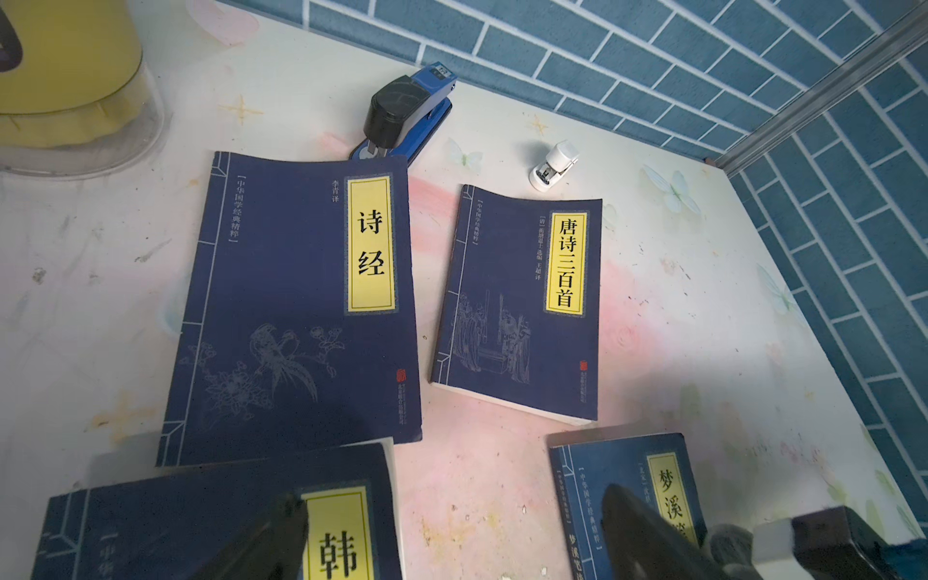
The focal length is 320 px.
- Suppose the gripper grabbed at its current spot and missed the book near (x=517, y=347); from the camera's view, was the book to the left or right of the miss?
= right
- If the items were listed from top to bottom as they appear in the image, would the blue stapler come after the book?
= no
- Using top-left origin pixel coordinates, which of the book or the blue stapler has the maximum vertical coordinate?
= the book
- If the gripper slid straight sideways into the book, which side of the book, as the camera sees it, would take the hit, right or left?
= left
